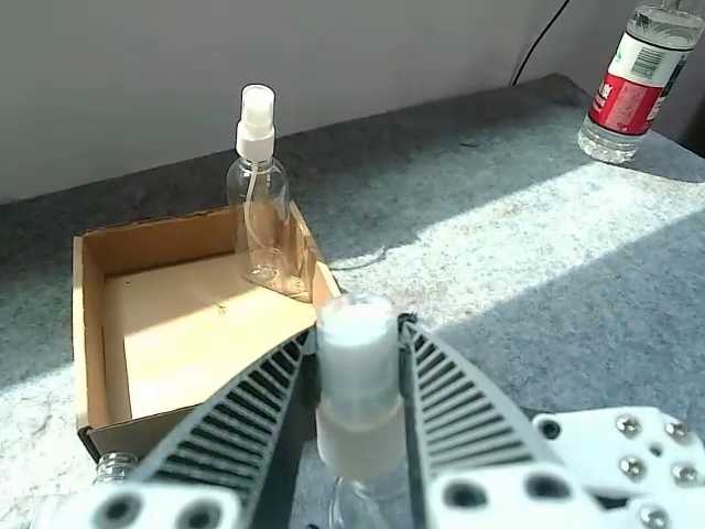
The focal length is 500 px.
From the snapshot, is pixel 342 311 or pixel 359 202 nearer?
pixel 342 311

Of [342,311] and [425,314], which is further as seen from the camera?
[425,314]

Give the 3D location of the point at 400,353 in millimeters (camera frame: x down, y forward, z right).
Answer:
(23, 127, 12)

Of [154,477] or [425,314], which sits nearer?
[154,477]

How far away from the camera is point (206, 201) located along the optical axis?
1.446 ft

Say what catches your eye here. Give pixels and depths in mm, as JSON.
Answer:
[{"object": "red label", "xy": [626, 105], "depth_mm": 507}]

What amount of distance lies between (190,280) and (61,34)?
201mm

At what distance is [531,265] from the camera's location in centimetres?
41.6

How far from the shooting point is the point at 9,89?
14.50 inches

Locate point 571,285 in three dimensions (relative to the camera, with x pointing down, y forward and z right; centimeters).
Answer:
(1.8, 40.2, 17.7)

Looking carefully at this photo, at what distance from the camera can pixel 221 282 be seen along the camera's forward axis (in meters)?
0.37

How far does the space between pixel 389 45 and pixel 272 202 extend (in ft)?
0.88

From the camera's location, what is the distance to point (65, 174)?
431 millimetres

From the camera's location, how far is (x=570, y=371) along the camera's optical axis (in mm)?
343

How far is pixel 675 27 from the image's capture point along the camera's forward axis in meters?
0.46

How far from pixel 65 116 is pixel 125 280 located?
15.0 cm

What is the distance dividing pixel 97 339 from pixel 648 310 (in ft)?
1.31

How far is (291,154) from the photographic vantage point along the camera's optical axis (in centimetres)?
50.5
